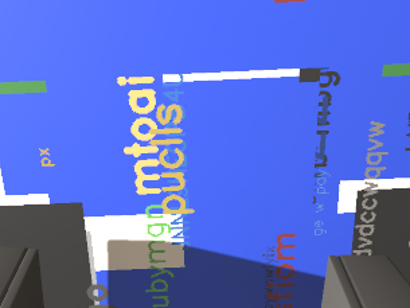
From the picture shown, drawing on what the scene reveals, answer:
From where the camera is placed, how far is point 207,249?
0.120 m

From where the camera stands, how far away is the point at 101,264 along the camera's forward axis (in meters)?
0.120

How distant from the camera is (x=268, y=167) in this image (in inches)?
4.49

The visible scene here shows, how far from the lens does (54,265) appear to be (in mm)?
120

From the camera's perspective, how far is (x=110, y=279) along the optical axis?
0.122 m

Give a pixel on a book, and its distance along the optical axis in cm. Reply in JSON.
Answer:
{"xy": [177, 147], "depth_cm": 11.1}

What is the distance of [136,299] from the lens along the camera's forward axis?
0.408 ft

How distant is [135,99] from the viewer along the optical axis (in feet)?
0.352
